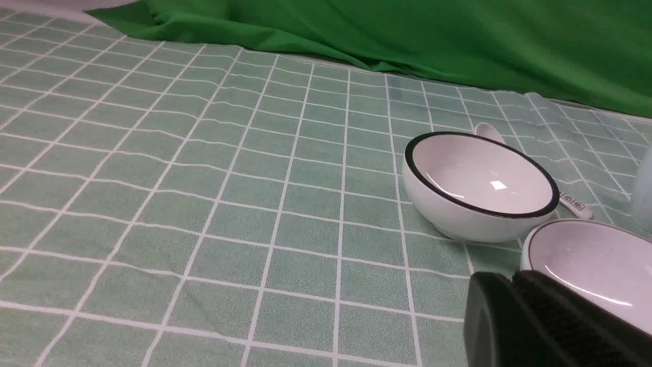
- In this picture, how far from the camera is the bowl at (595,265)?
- 332 mm
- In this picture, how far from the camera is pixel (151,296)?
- 266 mm
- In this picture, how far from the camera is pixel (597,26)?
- 593 mm
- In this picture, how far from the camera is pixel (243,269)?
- 294 mm
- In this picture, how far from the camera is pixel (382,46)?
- 619 mm
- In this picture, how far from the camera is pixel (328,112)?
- 495 mm
